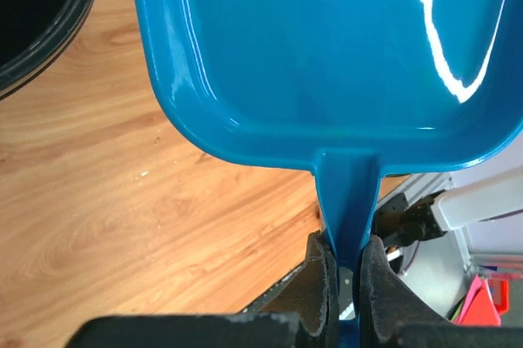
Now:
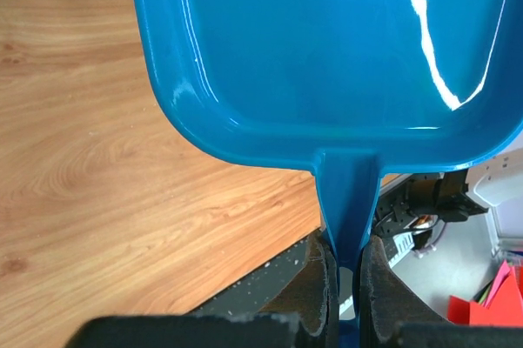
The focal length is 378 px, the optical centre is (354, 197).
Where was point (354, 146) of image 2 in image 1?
moved
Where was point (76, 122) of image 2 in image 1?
[60, 206]
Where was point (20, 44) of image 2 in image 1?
[6, 144]
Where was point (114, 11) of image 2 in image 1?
[90, 100]
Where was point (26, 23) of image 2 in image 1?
[11, 125]
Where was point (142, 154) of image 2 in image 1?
[122, 226]
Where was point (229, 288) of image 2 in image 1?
hidden
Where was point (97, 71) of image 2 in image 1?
[77, 157]
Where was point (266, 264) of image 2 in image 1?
[244, 310]
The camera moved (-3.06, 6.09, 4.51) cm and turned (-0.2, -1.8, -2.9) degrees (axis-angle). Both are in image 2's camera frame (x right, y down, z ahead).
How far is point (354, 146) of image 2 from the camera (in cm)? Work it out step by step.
Match in image 1: it moved, so can't triangulate
Estimated depth ≈ 12.4 cm
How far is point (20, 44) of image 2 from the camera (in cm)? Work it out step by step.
Match in image 1: (6, 144)
Lens distortion: small
Without the rotation = (6, 144) rotated by (0.2, 1.8, 2.9) degrees = (30, 127)
Shift in y = 127 - 44 = 83 px
Pixels from centre = 127 - 197 = -70 px
Depth = (focal length · move down - pixels from centre · move ahead) / shift = (378 · 6.09 - (-70) · 4.51) / 83 = (2302.02 - (-315.7)) / 83 = 2617.72 / 83 = 31.5 cm
